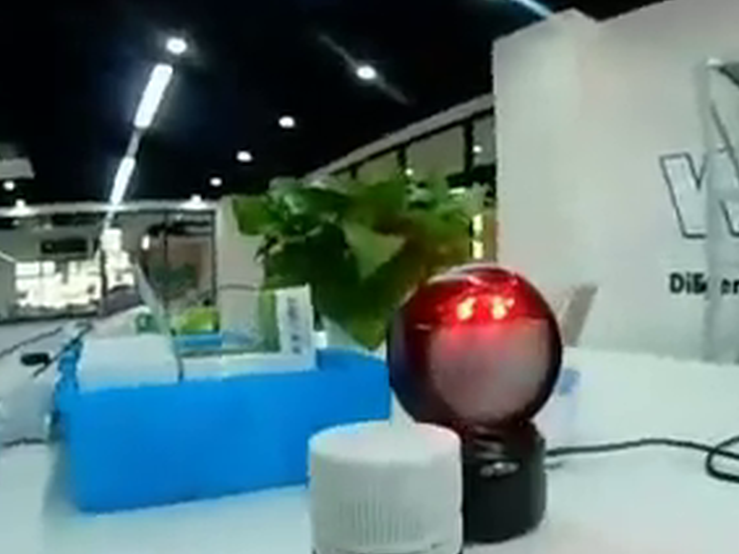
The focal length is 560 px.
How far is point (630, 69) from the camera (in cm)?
248.6
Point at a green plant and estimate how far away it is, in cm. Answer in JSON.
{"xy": [364, 241], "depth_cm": 59.6}
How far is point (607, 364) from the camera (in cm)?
85.7
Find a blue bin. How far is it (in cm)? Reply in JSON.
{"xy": [194, 437], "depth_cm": 31.7}
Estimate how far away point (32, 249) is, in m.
5.169
